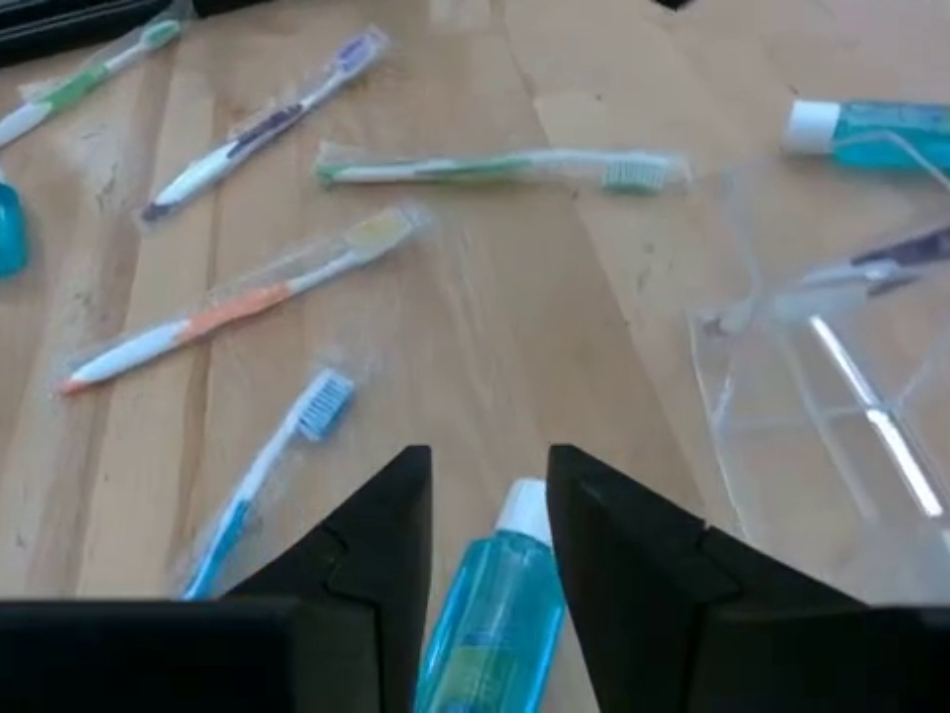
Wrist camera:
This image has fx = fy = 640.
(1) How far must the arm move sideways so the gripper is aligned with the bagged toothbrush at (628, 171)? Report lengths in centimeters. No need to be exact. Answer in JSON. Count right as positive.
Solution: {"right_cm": 9}
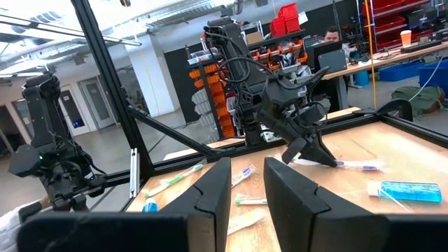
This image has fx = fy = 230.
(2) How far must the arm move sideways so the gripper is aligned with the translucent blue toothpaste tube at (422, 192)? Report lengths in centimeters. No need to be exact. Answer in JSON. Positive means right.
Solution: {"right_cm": 28}
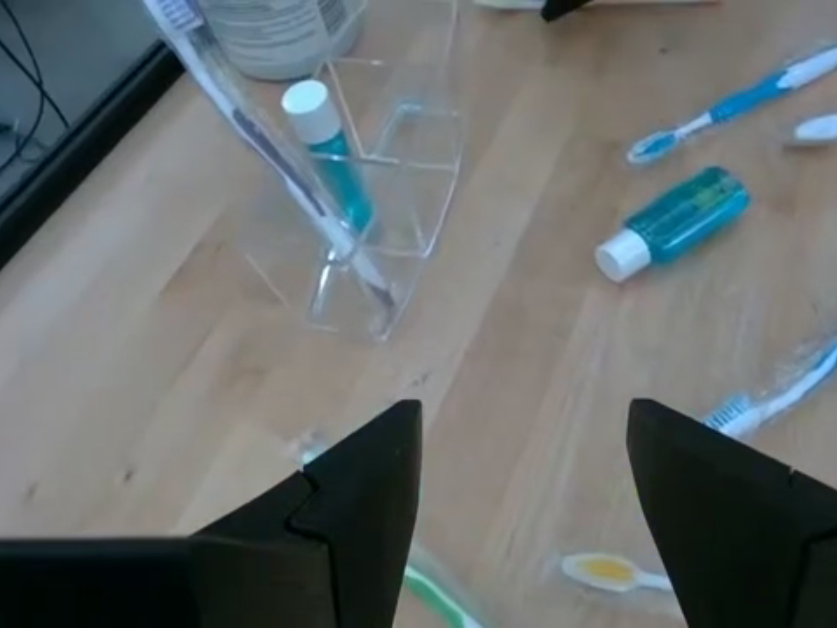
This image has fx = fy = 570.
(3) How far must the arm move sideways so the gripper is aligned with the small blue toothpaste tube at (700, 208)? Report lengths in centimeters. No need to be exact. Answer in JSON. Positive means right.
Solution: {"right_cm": 11}
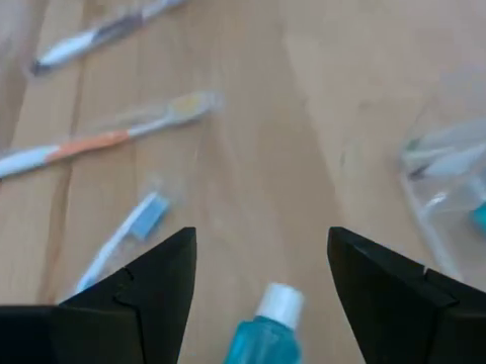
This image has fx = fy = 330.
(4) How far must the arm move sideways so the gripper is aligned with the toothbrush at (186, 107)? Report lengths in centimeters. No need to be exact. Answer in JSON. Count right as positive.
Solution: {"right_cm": -4}
